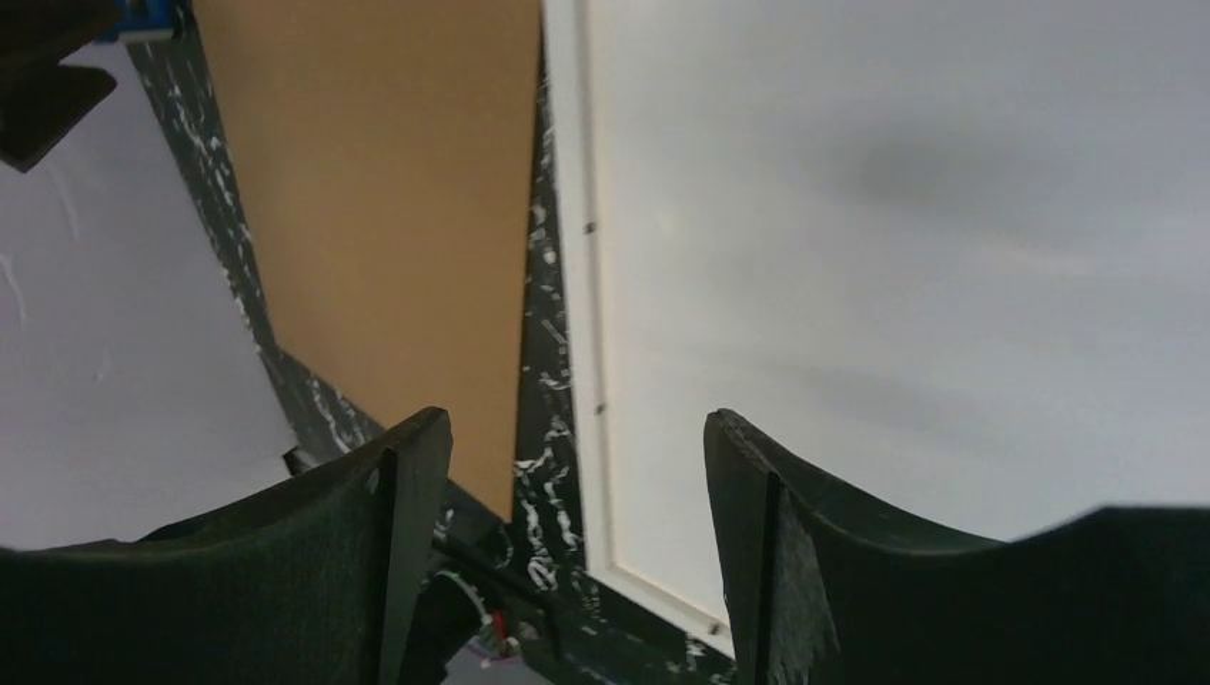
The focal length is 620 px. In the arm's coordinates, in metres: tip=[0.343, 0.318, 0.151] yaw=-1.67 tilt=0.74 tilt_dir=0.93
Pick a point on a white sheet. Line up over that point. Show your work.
White sheet: pixel (885, 286)
Where the gripper would land: (788, 262)
Offset right in the picture ≈ 0.036 m
Offset up in the picture ≈ 0.000 m
Picture right, in the arm's axes = (cos(yaw), sin(yaw)) = (cos(-1.67), sin(-1.67)) = (-0.099, -0.995)
Picture up, in the arm's axes = (-sin(yaw), cos(yaw)) = (0.995, -0.099)
Move = offset right × picture right + offset up × picture up = 0.036 × (-0.099, -0.995) + 0.000 × (0.995, -0.099) = (-0.004, -0.036) m
Target = tip + move = (0.343, 0.318) + (-0.004, -0.036) = (0.339, 0.282) m
Distance to move = √((-0.004)² + (-0.036)²) = 0.036 m
Lined up already (within 0.02 m)? 0.036 ≥ 0.02, so no
